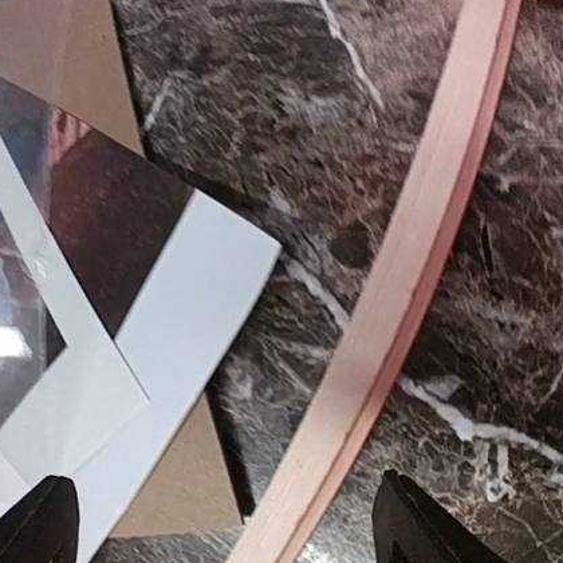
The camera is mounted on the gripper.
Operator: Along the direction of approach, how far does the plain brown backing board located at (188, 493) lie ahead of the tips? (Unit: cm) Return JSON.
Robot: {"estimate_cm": 5.9}
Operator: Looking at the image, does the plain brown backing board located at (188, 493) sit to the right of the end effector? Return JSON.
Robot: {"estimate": false}
